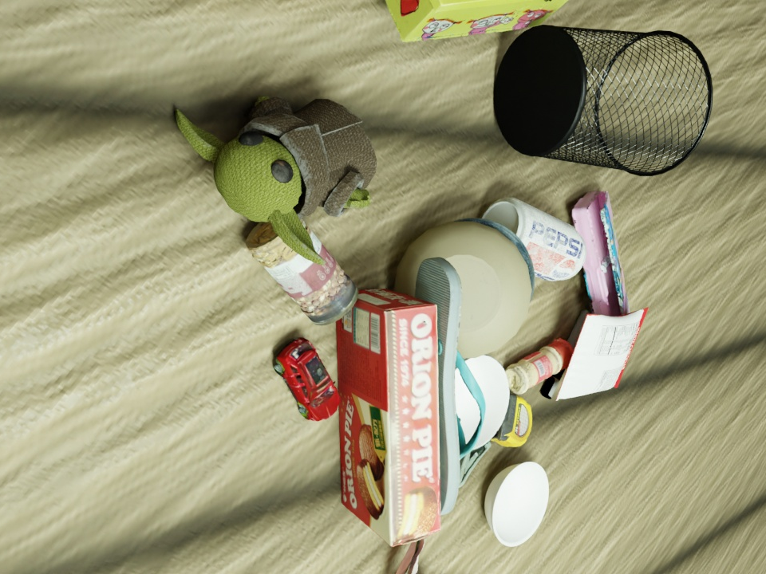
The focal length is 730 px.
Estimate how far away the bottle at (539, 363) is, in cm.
97.0
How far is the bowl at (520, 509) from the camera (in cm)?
95.9
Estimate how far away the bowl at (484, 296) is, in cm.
78.2
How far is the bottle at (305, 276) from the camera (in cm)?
69.0
